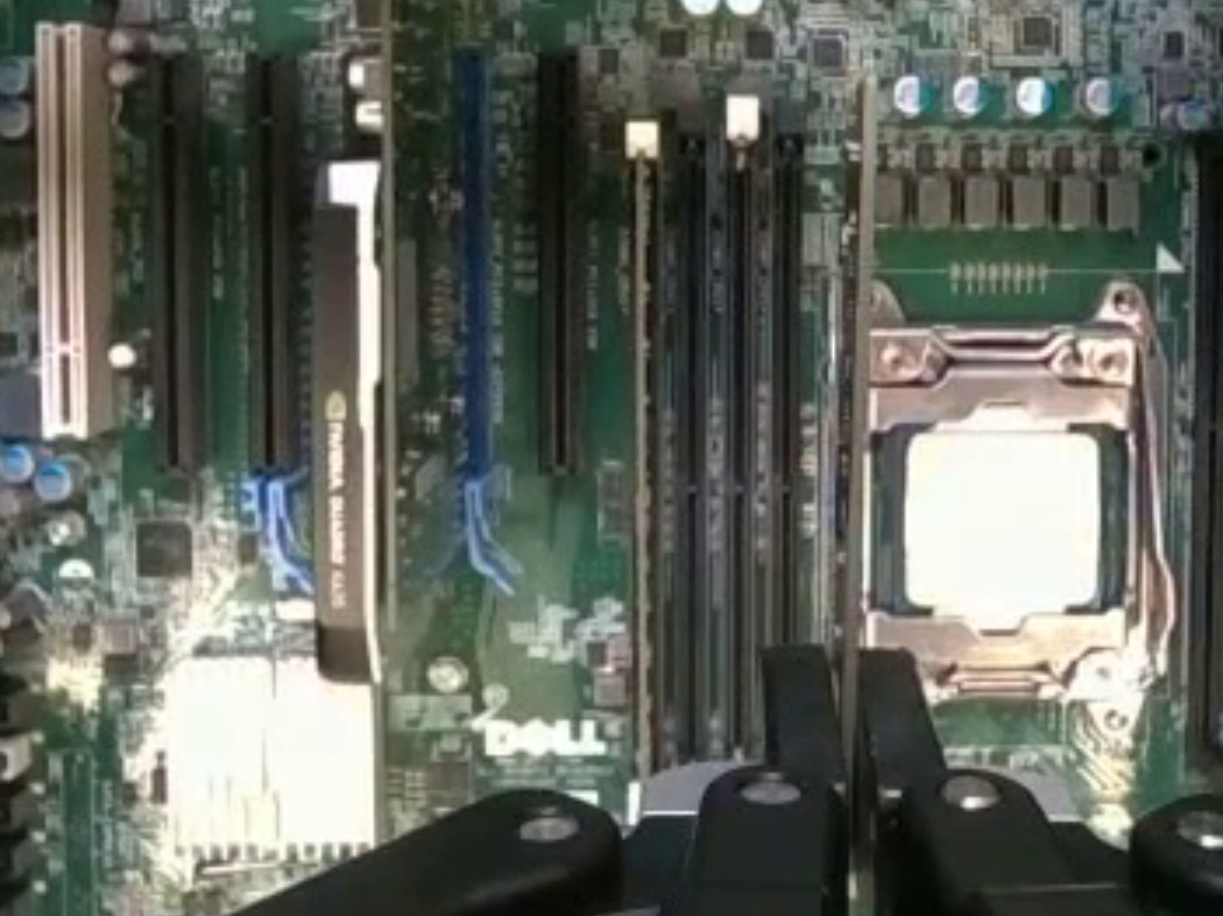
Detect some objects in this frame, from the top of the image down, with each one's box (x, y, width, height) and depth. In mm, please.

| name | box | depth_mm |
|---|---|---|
| black RAM slot | [535, 49, 52, 426] | 296 |
| black RAM slot | [147, 56, 63, 416] | 287 |
| black RAM slot | [245, 56, 59, 416] | 288 |
| black RAM slot | [653, 119, 56, 647] | 299 |
| black RAM slot | [762, 136, 52, 511] | 301 |
| black RAM slot | [720, 143, 52, 616] | 298 |

